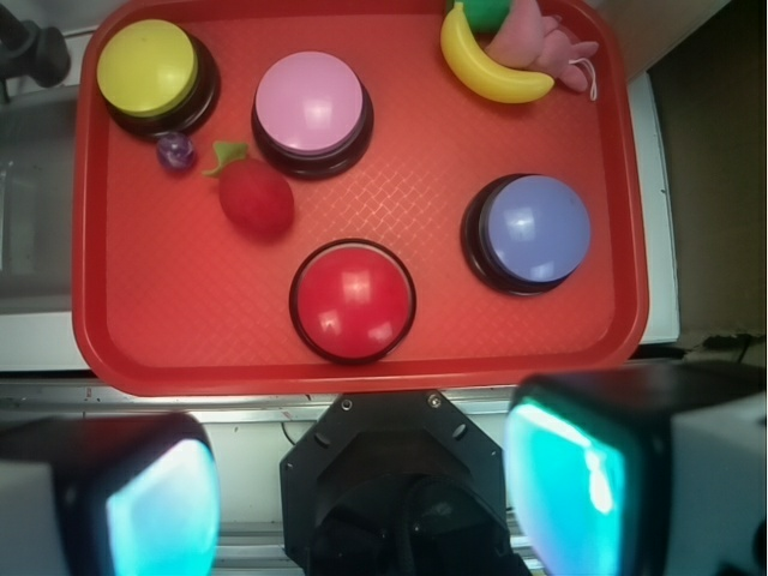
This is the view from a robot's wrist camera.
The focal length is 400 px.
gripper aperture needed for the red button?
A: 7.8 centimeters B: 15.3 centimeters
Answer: A
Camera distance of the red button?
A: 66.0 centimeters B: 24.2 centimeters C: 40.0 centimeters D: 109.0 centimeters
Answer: B
